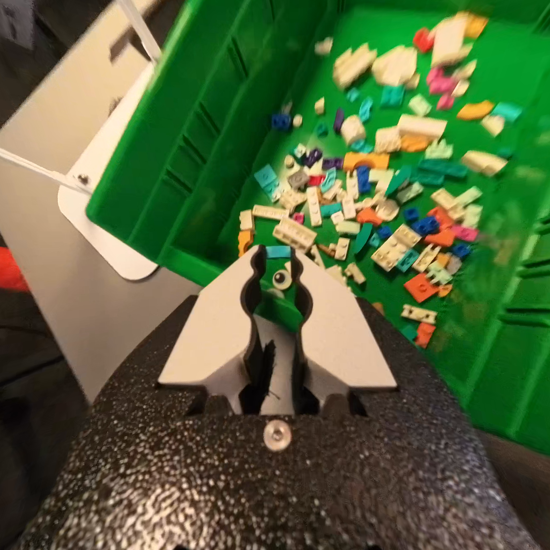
Roughly how much farther back than the spot at [291, 378] is the spot at [47, 356]?

Approximately 0.686 metres.

Order the spot at [523, 403] and the spot at [177, 121] by distance to the camera: which is closest?

The spot at [523, 403].

Need the closer of the spot at [149, 22] and the spot at [492, 186] to the camera.

The spot at [492, 186].

Is the spot at [271, 230] out past 0.29 metres from the camera? Answer yes or no.

No.

What is the Euclidean distance between the spot at [291, 378] and the spot at [149, 22]?

Approximately 0.424 metres.

how far is it the spot at [492, 186] to the spot at [47, 356]

Approximately 1.286 metres.

Can you measure the spot at [523, 403] to the spot at [271, 230]?

Approximately 0.172 metres.

